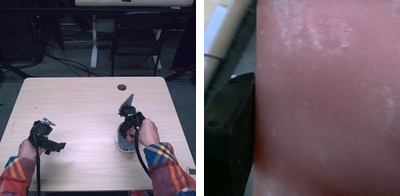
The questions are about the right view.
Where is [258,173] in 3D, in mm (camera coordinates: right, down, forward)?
(-11, 20, 82)

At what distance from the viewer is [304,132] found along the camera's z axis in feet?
0.256

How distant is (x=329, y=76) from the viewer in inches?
3.02

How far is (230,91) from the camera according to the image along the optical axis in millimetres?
86

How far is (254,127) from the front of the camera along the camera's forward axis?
0.085m

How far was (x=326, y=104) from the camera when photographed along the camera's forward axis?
77 mm

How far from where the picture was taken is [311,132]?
7.8 cm

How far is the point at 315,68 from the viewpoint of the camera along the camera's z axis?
0.077 meters

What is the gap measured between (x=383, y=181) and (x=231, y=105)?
4.2cm

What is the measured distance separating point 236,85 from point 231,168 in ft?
0.086

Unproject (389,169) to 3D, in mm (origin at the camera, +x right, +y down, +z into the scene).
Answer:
(22, 18, 78)

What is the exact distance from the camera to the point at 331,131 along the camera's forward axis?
78mm

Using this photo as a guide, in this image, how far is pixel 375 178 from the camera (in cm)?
7.8

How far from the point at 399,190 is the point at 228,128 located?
45mm

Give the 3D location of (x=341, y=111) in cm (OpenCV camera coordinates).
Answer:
(1.0, 0.3, 7.7)

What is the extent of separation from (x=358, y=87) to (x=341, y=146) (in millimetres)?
16
